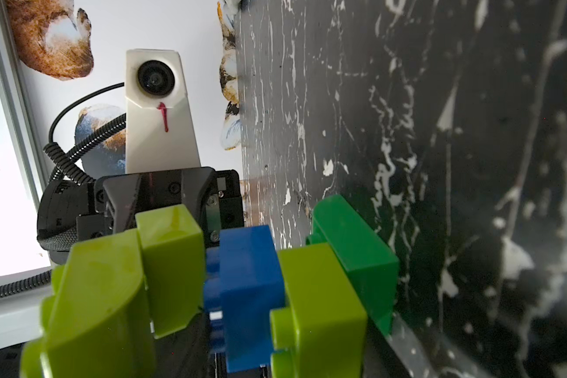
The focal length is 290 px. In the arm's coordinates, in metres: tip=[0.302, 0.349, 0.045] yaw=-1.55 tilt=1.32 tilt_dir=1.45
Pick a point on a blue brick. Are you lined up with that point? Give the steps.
Blue brick: pixel (243, 288)
Spot straight below the gripper: (379, 307)
Error right in the picture ≈ 0.005 m (measured parallel to the ground, though from here the point appears left of the landing spot)
Error up in the picture ≈ 0.022 m
Picture right, in the arm's axes = (cos(yaw), sin(yaw)) = (cos(-1.55), sin(-1.55)) = (0.021, -1.000)
Picture up, in the arm's axes = (-sin(yaw), cos(yaw)) = (1.000, 0.021)
Move = error right * picture right + error up * picture up = 0.005 * (0.021, -1.000) + 0.022 * (1.000, 0.021) = (0.022, -0.005) m
Goal = tip + move = (0.302, 0.349) + (0.022, -0.005) = (0.324, 0.344) m
Distance to move = sqrt(0.022^2 + (-0.005)^2) = 0.023 m
Lined up (within 0.02 m)? 0.023 >= 0.02, so no
